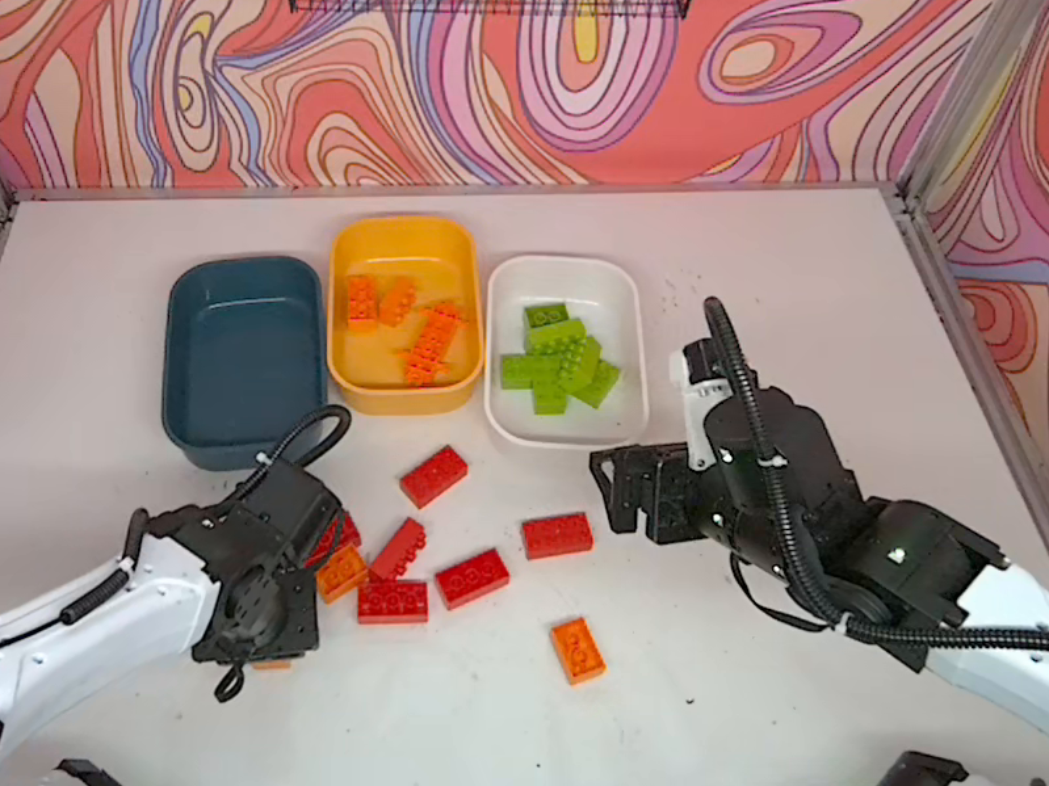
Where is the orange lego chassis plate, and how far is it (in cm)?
(431, 345), 106.1 cm
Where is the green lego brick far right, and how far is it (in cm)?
(595, 390), 102.4 cm
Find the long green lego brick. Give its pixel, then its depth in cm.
(519, 373), 104.3 cm
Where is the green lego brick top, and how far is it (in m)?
(558, 344), 1.058 m
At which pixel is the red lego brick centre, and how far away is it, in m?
(474, 576), 0.893 m
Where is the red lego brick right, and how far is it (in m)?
(565, 534), 0.919 m
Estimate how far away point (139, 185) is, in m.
1.281
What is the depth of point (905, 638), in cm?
53.7
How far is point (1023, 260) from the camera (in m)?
1.075
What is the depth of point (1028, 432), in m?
1.072
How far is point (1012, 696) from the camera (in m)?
0.503
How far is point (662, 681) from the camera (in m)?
0.850
